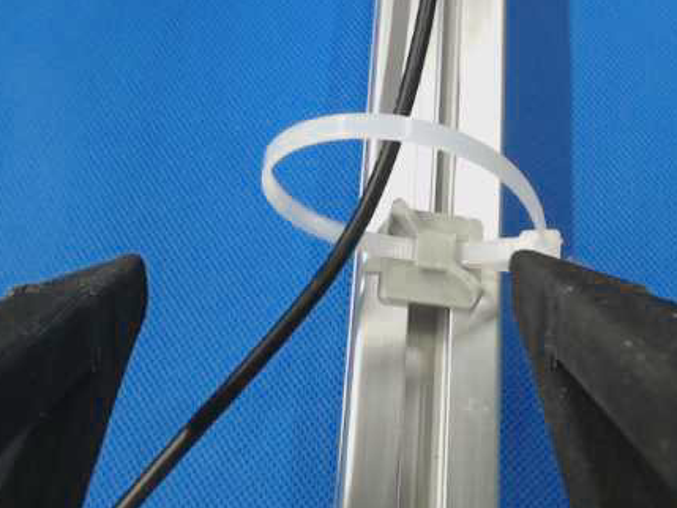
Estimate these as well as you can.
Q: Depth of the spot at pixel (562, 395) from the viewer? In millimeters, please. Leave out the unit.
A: 133
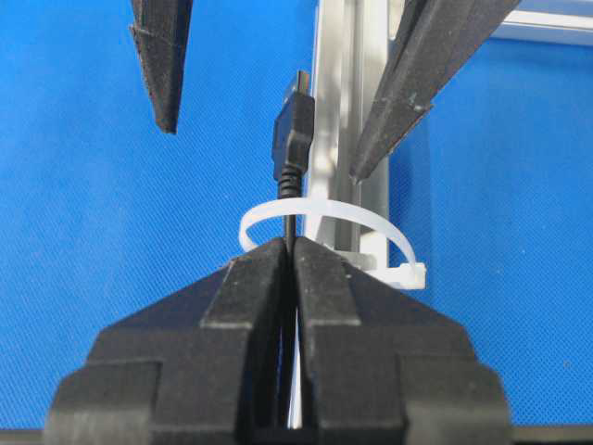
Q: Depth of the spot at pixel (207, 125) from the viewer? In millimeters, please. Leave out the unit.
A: 257
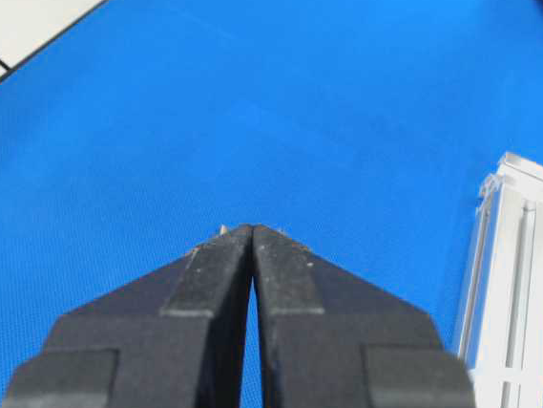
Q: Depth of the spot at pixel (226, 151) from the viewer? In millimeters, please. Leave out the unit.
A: 321
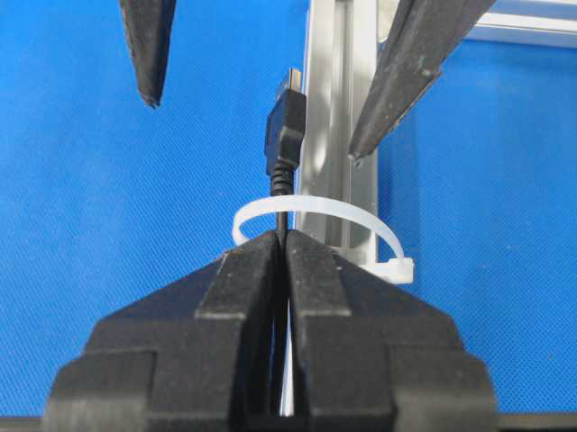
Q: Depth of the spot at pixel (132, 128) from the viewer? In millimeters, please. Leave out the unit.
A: 256
